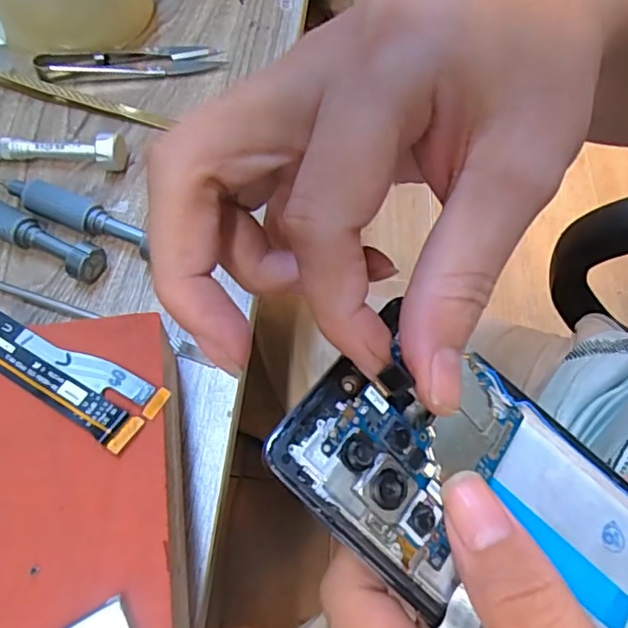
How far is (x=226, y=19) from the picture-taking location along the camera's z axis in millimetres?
348

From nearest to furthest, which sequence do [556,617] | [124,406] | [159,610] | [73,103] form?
[556,617] → [159,610] → [124,406] → [73,103]

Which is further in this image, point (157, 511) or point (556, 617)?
point (157, 511)

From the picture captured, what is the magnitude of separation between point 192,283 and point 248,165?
0.03m

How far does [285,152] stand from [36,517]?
0.439 ft

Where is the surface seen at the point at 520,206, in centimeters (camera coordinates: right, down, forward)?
(5.4, -2.8, 14.7)

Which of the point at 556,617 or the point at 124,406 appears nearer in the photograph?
the point at 556,617

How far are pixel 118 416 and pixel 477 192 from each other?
0.13 m

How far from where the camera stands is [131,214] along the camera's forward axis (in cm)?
27.7

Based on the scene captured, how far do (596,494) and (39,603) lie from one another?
174mm

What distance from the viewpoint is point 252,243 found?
0.545 feet

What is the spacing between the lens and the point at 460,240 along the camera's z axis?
15.0cm

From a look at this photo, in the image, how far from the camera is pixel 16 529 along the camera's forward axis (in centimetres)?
17.2

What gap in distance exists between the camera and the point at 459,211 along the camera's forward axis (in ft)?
0.49

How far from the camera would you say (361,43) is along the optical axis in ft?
0.46

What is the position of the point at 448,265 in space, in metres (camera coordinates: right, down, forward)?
(0.036, -0.013, 0.150)

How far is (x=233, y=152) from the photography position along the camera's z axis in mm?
141

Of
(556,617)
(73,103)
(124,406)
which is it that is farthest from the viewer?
(73,103)

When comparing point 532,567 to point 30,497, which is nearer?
point 532,567

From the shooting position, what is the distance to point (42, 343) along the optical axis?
0.661ft

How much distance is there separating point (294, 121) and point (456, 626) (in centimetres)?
14.0

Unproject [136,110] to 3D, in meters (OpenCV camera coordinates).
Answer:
(-0.096, -0.110, 0.303)

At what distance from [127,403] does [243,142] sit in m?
0.10
